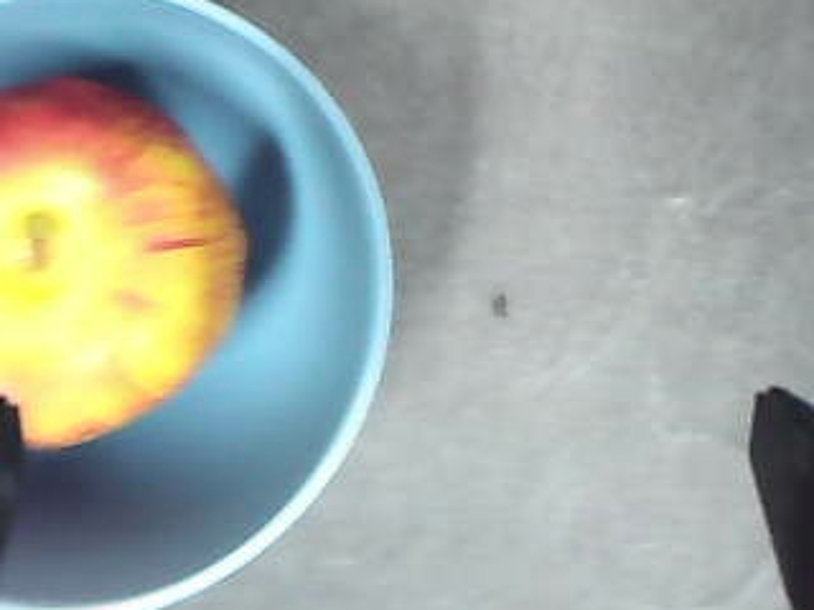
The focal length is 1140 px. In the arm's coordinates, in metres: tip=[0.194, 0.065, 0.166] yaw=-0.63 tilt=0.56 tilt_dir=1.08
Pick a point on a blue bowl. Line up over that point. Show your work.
Blue bowl: at (293, 466)
Going straight down, the gripper lands at: (441, 393)
Gap right in the picture: about -0.026 m
Gap up in the picture: about -0.012 m
Picture right, in the arm's axes = (cos(yaw), sin(yaw)) = (cos(-0.63), sin(-0.63)) = (0.808, -0.589)
Picture up, in the arm's axes = (-sin(yaw), cos(yaw)) = (0.589, 0.808)
Move = gap right * picture right + gap up * picture up = -0.026 * (0.808, -0.589) + (-0.012) * (0.589, 0.808) = (-0.028, 0.006) m
Target = tip + move = (0.194, 0.065) + (-0.028, 0.006) = (0.166, 0.071) m
Distance to move = sqrt((-0.028)^2 + 0.006^2) = 0.029 m
Lined up before the move (within 0.02 m)? 0.029 >= 0.02, so no
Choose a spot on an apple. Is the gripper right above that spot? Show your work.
Apple: at (49, 257)
Going straight down, the gripper lands at: (441, 393)
Gap right in the picture: about -0.069 m
Gap up in the picture: about 0.025 m
Picture right, in the arm's axes = (cos(yaw), sin(yaw)) = (cos(-0.63), sin(-0.63)) = (0.808, -0.589)
Picture up, in the arm's axes = (-sin(yaw), cos(yaw)) = (0.589, 0.808)
Move = gap right * picture right + gap up * picture up = -0.069 * (0.808, -0.589) + 0.025 * (0.589, 0.808) = (-0.041, 0.061) m
Target = tip + move = (0.194, 0.065) + (-0.041, 0.061) = (0.153, 0.126) m
Distance to move = sqrt((-0.041)^2 + 0.061^2) = 0.073 m
Lined up (within 0.02 m)? 0.073 >= 0.02, so no
